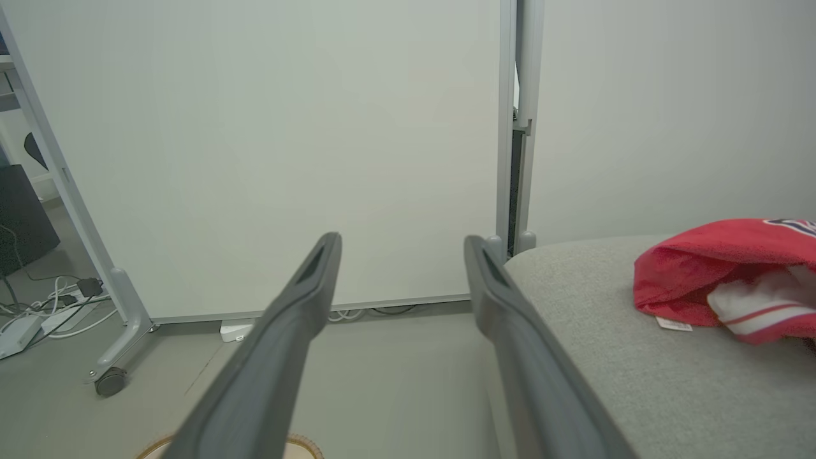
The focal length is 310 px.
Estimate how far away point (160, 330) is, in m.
0.899
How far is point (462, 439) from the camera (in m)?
0.551
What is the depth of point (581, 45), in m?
0.579
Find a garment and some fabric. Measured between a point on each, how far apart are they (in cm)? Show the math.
Garment: at (732, 255), depth ~ 22.8 cm
Fabric: at (704, 396), depth ~ 21.8 cm
Gap across the image ~ 10.7 cm
Depth gap = 22.8 - 21.8 = 1.0 cm
Straight-line distance = sqrt(gap across the image**2 + depth gap**2) = sqrt(10.7**2 + 1.0**2) = 10.7 cm
